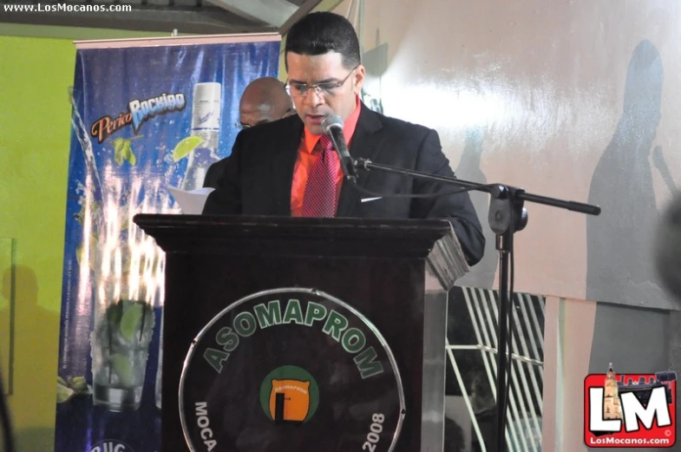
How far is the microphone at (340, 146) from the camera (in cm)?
478.4
